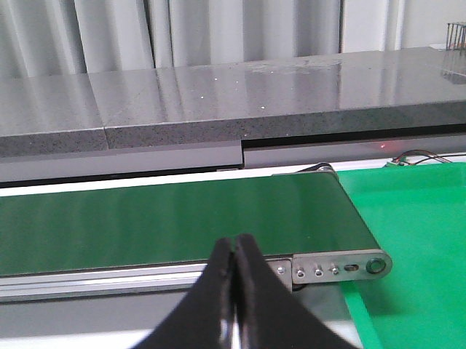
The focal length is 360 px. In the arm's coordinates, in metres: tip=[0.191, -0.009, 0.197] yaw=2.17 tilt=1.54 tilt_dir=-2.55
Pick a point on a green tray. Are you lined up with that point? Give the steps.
Green tray: pixel (411, 206)
Where the gripper would land, going straight down: below the picture
Offset right in the picture ≈ 0.221 m
Offset up in the picture ≈ 0.319 m
Picture right, in the arm's axes = (cos(yaw), sin(yaw)) = (cos(2.17), sin(2.17)) = (-0.564, 0.826)
Picture up, in the arm's axes = (-sin(yaw), cos(yaw)) = (-0.826, -0.564)
Move = offset right · picture right + offset up · picture up = 0.221 · (-0.564, 0.826) + 0.319 · (-0.826, -0.564) = (-0.388, 0.003) m
New position = tip + move = (0.191, -0.009) + (-0.388, 0.003) = (-0.197, -0.006) m
Distance to move = √((-0.388)² + 0.003²) = 0.388 m
Lined up (within 0.02 m)? 0.388 ≥ 0.02, so no
